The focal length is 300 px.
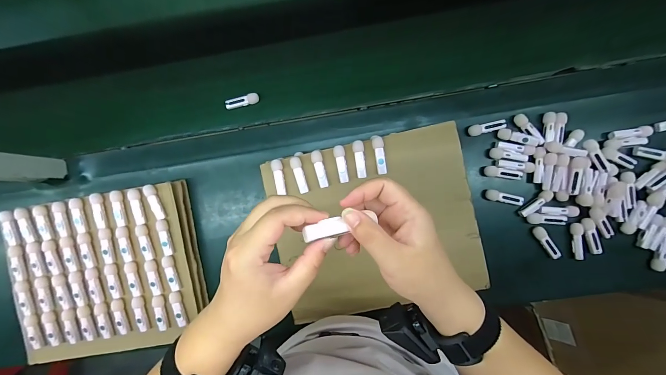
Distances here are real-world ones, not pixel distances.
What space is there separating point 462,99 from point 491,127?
73 millimetres

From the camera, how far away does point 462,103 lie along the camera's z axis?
558 millimetres

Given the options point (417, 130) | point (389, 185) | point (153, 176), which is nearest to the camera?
point (389, 185)

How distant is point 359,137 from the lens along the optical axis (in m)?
0.582

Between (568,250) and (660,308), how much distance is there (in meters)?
0.286

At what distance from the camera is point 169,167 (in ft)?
1.909

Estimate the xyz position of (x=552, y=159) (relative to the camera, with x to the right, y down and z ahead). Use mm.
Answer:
(391, -49, 540)

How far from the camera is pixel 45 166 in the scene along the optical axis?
548 millimetres

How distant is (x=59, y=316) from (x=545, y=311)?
1219 mm

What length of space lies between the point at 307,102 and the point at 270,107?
77mm

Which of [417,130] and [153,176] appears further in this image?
[153,176]

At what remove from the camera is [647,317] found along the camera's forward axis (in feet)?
2.161

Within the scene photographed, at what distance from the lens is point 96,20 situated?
70.5 centimetres

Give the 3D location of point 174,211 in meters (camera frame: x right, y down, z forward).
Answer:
(-0.295, 0.045, 0.555)

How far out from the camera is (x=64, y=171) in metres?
0.582

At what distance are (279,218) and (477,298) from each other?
0.615 feet

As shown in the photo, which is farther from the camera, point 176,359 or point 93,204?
point 93,204

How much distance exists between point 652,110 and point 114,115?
105.4 centimetres

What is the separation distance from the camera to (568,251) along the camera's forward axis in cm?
55.5

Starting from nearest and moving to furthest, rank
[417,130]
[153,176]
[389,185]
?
[389,185] < [417,130] < [153,176]

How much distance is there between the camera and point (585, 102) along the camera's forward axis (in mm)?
548

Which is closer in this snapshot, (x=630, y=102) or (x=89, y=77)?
(x=630, y=102)

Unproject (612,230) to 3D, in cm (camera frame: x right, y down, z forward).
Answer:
(50.2, 7.6, 54.7)
